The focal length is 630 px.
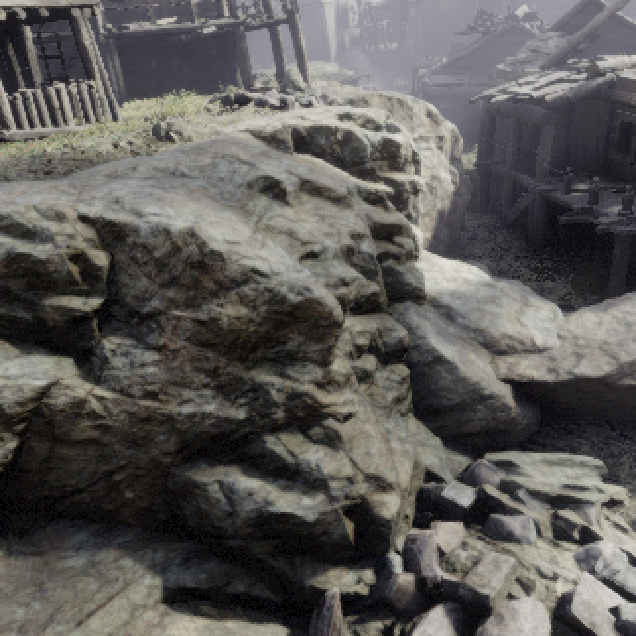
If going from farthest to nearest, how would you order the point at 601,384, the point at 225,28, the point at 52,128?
1. the point at 225,28
2. the point at 52,128
3. the point at 601,384

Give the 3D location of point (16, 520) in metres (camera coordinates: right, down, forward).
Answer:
(-4.13, 2.81, 8.54)

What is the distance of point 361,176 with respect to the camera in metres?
16.0

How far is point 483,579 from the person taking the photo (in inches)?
332

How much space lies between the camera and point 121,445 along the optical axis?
27.8 feet

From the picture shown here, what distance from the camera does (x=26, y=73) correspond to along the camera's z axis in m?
18.3

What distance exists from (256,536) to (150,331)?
3.26m

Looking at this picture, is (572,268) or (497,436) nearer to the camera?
(497,436)

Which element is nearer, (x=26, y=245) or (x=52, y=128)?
(x=26, y=245)

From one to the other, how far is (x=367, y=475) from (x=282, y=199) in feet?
17.1

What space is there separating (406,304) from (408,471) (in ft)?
15.1

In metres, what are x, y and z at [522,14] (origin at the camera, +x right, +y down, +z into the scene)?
(11.86, -17.34, 37.49)

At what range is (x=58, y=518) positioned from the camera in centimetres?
877

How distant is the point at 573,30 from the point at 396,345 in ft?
80.6

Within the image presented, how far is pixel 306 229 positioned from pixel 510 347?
17.4 ft

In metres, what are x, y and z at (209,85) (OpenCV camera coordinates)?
(-4.11, -8.77, 24.78)

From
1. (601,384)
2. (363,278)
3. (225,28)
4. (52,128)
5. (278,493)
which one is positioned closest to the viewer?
(278,493)

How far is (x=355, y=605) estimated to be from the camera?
9009 millimetres

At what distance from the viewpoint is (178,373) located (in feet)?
28.0

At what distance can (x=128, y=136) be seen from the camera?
1445 cm

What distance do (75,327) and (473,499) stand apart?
22.6 feet

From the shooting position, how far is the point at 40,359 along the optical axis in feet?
27.0

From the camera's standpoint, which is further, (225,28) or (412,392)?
(225,28)
